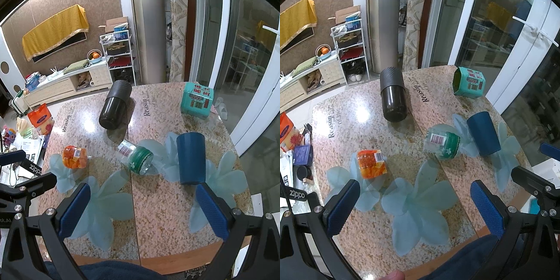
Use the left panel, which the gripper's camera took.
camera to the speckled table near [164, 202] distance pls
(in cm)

28.2

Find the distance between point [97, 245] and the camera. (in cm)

23.5

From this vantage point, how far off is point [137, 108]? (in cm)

45.5

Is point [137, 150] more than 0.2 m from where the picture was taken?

Yes.

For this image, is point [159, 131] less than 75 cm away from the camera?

Yes.

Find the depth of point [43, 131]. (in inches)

30.8

